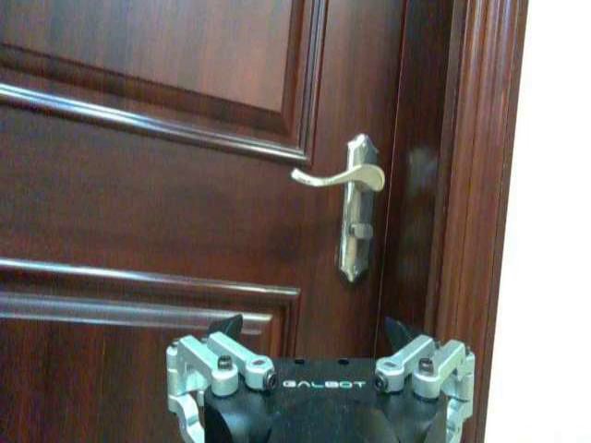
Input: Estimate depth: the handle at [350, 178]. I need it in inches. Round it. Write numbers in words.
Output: fourteen inches
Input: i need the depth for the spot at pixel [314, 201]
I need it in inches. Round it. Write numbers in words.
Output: sixteen inches
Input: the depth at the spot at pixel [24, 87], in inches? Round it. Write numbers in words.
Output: thirteen inches
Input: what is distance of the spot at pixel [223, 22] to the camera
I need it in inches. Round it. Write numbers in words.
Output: fifteen inches
